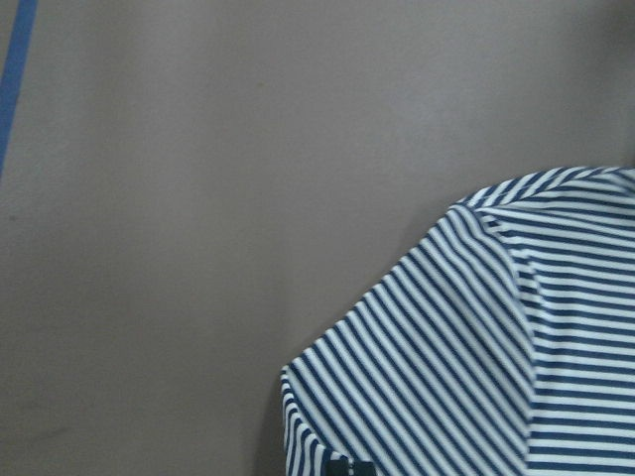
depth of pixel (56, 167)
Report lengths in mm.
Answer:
roughly 216 millimeters
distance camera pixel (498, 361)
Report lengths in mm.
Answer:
roughly 209 millimeters
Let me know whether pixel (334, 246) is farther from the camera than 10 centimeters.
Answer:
yes
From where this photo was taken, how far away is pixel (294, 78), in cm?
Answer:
roughly 24.7 centimeters
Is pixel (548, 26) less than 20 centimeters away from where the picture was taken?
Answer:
no
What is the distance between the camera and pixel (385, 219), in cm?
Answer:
roughly 23.0 centimeters
